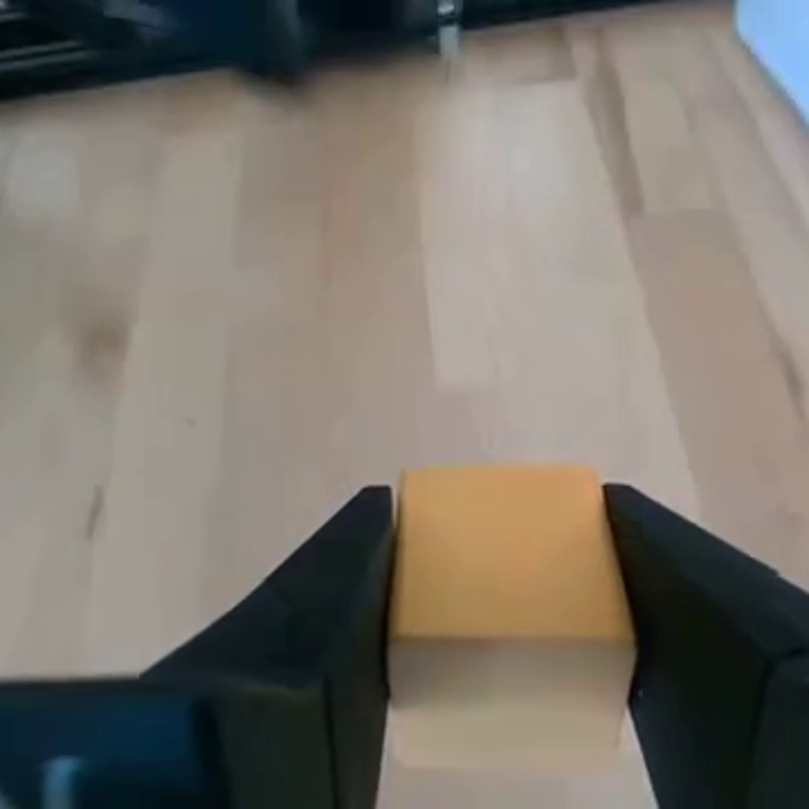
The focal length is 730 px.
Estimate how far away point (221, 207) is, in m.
0.380
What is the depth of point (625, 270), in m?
0.328
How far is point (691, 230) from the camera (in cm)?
33.7
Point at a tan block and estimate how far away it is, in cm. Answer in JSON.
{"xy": [508, 643], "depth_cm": 8.7}
